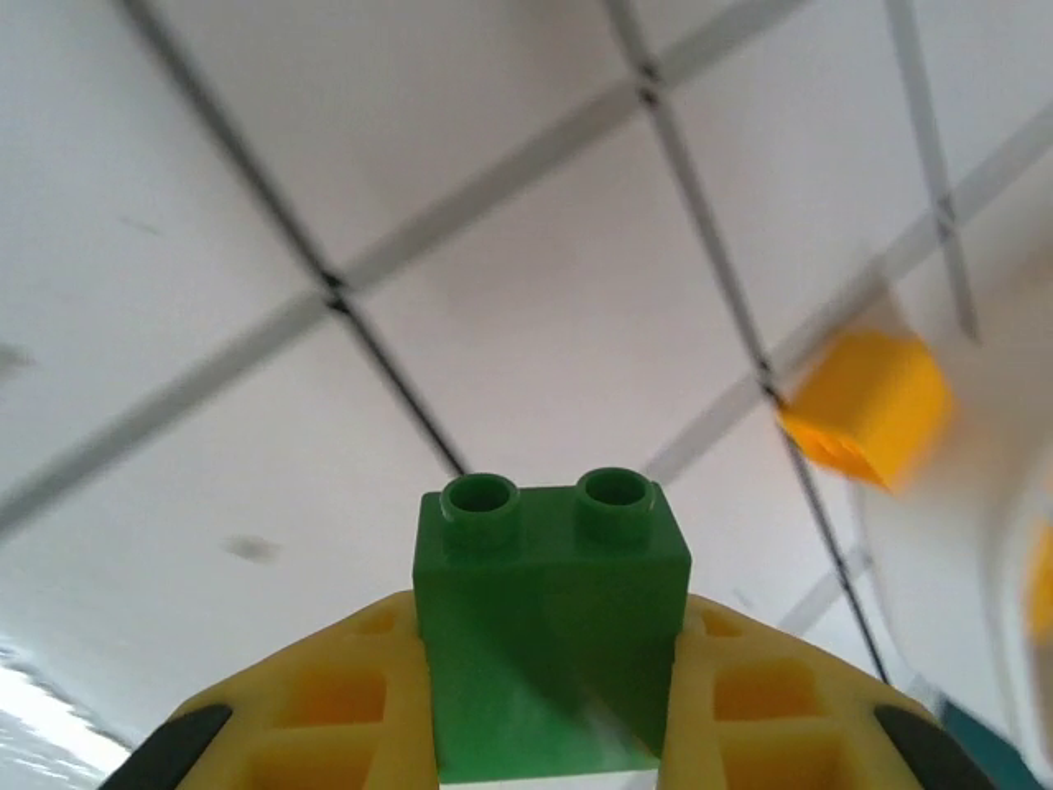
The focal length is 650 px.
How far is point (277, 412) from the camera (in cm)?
14.8
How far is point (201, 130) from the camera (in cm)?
13.0
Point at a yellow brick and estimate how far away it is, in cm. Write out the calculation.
Location: (867, 412)
Edges: (827, 466), (923, 345)
Size in pixels = √((923 − 827)² + (466 − 345)²) = 154 px
Actual size ≈ 4.9 cm
Depth = focal length × actual size ÷ size in pixels = 650 × 4.9 ÷ 154 = 20.7 cm
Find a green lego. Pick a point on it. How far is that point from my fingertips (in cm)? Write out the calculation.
Where the fingertips would meet: at (533, 635), depth ≈ 9.4 cm
Green lego: at (550, 591), depth ≈ 7.1 cm
Forward = object depth − fingertip depth = 7.1 − 9.4 = -2.3 cm
Right of the fingertips ≈ 0.2 cm
Down from the fingertips ≈ -1.3 cm
Total distance = √(forward² + right² + down²) = √((-2.3)² + 0.2² + (-1.3)²) = 2.6 cm
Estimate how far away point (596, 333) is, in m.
0.181
